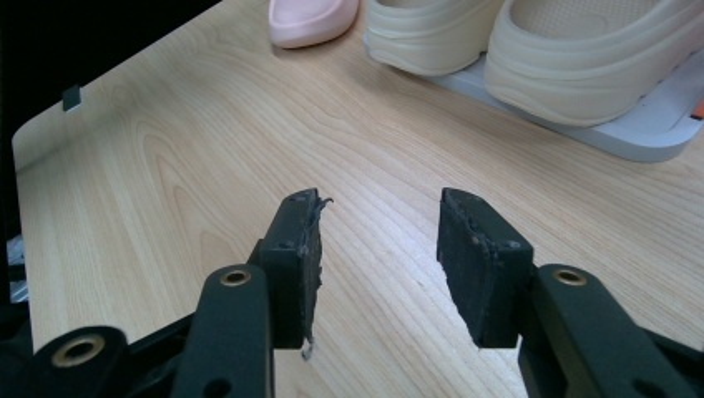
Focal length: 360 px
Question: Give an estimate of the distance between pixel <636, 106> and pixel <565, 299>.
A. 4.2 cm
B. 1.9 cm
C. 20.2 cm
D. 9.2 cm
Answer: C.

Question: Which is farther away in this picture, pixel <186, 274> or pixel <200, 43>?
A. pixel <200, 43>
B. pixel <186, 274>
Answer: A.

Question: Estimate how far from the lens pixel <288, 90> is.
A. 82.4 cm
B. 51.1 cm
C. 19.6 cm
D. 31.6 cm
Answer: D.

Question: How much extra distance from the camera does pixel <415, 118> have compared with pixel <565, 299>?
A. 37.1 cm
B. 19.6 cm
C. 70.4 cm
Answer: B.

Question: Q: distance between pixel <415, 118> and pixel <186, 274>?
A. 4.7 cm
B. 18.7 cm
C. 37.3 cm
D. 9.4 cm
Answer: B.

